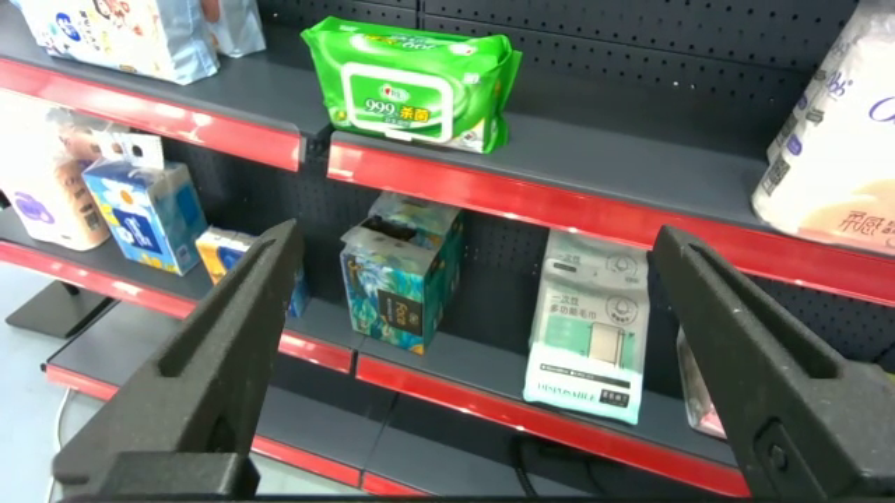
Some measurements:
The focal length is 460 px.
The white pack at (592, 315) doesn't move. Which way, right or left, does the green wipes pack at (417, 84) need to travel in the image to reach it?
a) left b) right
b) right
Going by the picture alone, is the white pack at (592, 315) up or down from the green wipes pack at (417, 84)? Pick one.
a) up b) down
b) down
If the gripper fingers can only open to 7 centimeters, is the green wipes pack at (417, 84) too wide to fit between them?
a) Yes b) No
a) Yes
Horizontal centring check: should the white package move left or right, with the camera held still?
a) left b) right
b) right
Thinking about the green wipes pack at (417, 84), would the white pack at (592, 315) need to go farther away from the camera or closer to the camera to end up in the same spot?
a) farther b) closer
b) closer
